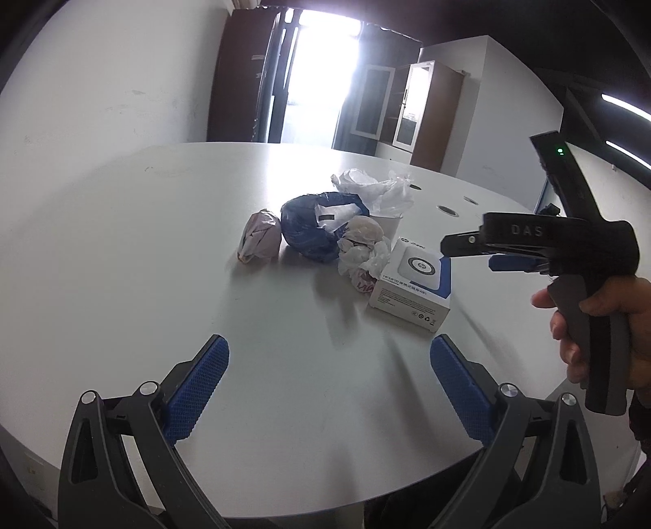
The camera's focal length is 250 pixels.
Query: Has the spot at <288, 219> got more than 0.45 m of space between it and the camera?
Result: No
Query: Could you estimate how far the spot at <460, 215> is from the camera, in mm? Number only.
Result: 624
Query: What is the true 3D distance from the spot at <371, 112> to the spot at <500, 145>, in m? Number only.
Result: 1.734
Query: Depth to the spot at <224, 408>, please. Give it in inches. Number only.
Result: 5.3
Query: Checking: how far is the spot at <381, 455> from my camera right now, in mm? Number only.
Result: 127
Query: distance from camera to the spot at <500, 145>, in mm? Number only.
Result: 2045
